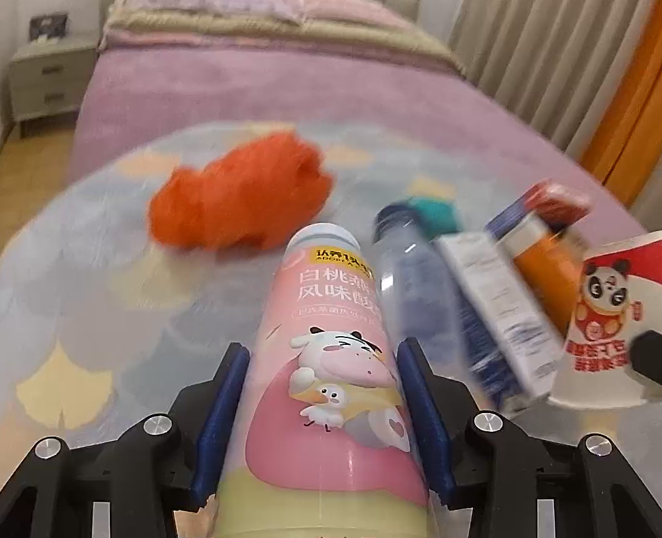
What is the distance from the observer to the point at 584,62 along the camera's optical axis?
1.575 meters

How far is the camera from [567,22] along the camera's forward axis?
5.120 feet

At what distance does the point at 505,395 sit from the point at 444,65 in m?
1.972

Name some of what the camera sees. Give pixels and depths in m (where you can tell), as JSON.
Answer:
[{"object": "clear bottle", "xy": [413, 278]}, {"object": "round table", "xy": [88, 341], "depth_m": 0.181}, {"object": "bed", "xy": [275, 91], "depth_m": 0.994}, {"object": "orange plastic bag", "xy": [238, 197], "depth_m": 0.225}, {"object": "white carton", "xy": [500, 316], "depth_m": 0.230}, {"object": "pink yoghurt bottle", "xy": [325, 403], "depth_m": 0.082}]

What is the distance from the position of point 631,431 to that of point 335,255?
29.8 centimetres

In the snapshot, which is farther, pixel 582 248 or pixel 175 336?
pixel 582 248

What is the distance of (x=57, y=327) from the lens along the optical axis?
17.9 cm

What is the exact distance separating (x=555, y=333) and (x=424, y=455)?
23.0cm

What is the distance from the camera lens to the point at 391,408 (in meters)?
0.087

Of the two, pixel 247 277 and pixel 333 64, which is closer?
pixel 247 277

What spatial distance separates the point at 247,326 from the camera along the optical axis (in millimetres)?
219

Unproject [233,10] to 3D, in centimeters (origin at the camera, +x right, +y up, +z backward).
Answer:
(-38.1, 101.0, -123.2)

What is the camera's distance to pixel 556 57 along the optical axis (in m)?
1.713

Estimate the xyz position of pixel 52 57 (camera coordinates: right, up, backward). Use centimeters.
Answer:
(-131.6, 98.4, -125.5)

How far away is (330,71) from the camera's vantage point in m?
1.255

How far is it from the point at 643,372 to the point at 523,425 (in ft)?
0.374

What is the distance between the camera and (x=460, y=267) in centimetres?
24.8

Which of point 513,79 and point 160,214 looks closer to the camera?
point 160,214
